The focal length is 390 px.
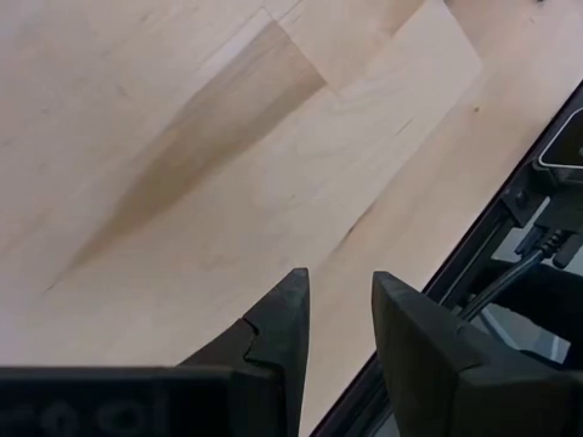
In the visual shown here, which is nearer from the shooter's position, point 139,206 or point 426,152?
point 139,206

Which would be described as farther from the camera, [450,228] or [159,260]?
[450,228]

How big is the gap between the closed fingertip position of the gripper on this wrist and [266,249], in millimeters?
56

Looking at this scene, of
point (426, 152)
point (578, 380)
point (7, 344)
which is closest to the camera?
point (578, 380)

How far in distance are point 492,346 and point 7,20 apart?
0.157 metres

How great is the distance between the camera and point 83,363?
140 millimetres

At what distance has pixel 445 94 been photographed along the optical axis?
18.0 cm

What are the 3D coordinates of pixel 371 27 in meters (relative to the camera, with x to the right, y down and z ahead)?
(0.034, -0.080, 0.164)

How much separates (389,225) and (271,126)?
0.069 m

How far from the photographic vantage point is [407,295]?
3.44 inches

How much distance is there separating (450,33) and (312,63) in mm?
72

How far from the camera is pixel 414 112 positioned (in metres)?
0.176

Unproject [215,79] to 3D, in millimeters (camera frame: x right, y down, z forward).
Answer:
(-27, -51, 145)

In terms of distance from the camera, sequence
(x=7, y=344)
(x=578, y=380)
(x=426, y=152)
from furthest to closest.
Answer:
(x=426, y=152)
(x=7, y=344)
(x=578, y=380)

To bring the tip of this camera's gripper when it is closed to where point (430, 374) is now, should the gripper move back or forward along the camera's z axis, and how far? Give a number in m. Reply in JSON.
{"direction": "back", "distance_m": 0.040}

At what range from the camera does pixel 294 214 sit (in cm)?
16.1

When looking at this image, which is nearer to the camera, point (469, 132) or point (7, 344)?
point (7, 344)

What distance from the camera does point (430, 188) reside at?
7.21 inches

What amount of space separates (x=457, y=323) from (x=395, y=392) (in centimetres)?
2.5

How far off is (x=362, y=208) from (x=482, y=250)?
2.87 inches

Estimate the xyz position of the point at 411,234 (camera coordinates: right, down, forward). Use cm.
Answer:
(5.6, 0.8, 18.2)

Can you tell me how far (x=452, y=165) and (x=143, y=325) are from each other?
15.2 cm

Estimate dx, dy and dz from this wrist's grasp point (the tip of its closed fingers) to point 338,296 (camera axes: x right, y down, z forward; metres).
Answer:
(0.006, 0.014, 0.063)

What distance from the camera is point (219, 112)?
0.147 meters

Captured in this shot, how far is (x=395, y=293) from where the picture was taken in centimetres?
8.9

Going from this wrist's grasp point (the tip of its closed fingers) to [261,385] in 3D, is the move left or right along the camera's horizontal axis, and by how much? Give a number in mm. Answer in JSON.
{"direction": "left", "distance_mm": 18}

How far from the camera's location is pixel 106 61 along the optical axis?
133 mm
